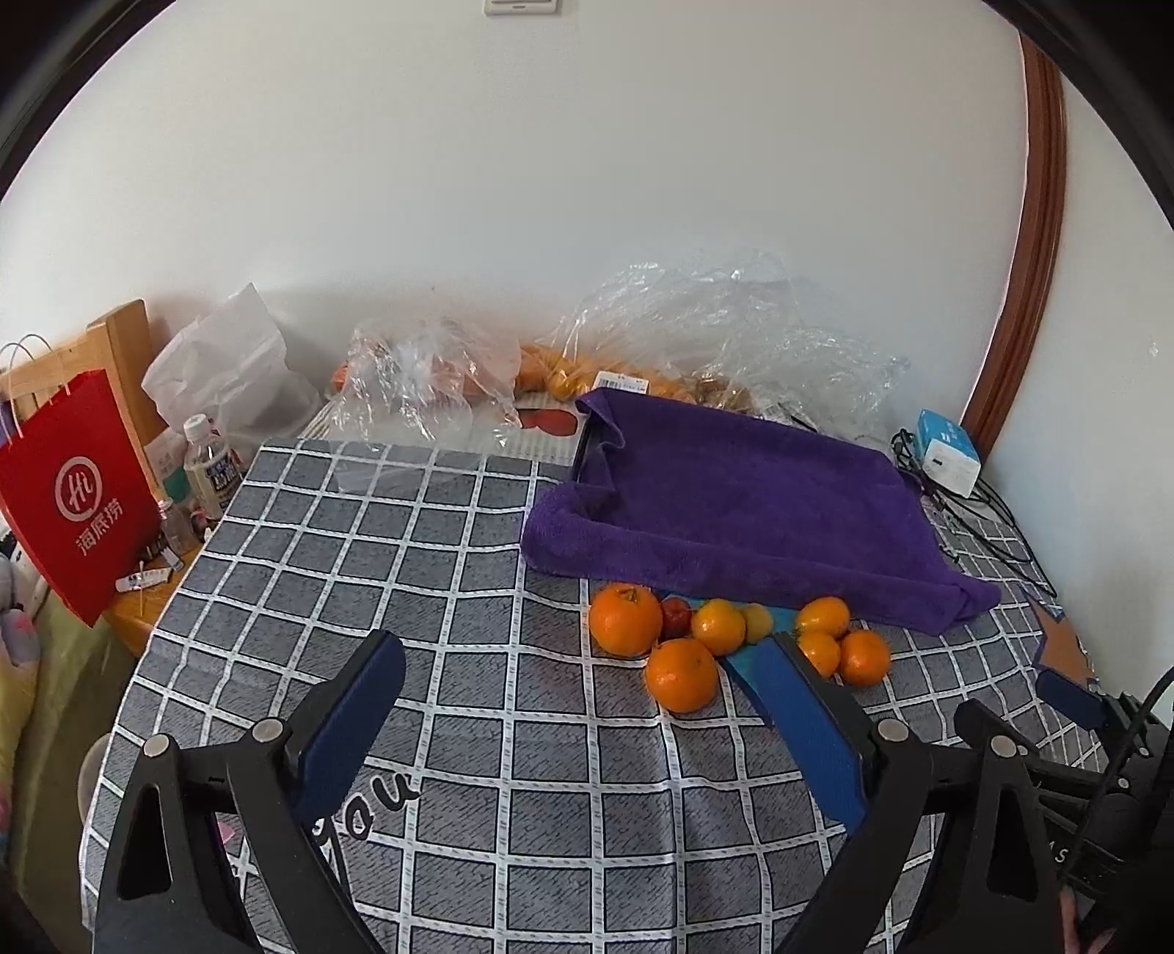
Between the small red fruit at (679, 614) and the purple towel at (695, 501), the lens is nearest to the small red fruit.
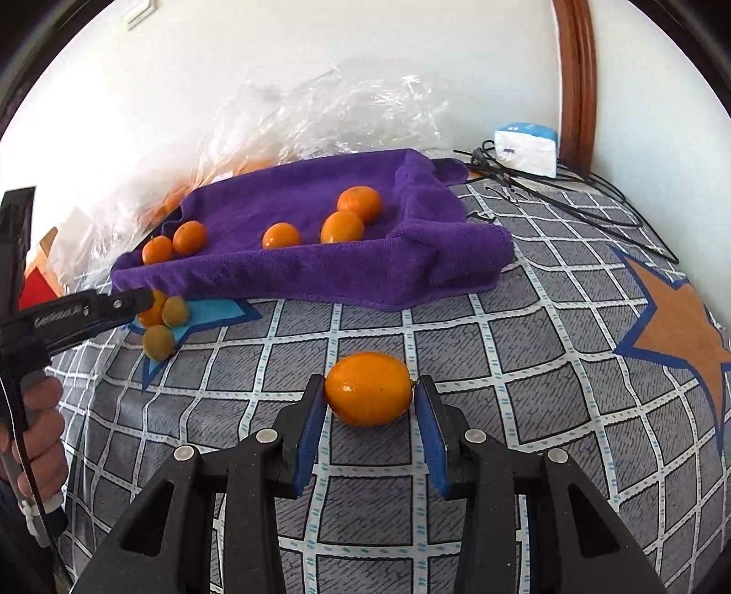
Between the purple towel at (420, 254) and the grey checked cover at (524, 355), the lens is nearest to the grey checked cover.
